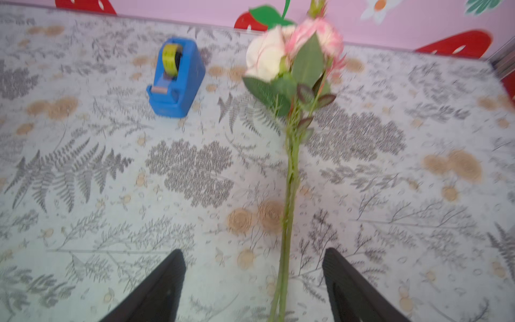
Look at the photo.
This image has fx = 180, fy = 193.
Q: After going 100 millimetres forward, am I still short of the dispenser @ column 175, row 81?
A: yes
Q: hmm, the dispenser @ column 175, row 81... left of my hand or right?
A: Left!
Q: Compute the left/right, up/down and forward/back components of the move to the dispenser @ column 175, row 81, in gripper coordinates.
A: Left by 124 millimetres, then up by 63 millimetres, then forward by 233 millimetres
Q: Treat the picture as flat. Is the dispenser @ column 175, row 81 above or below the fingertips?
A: Above
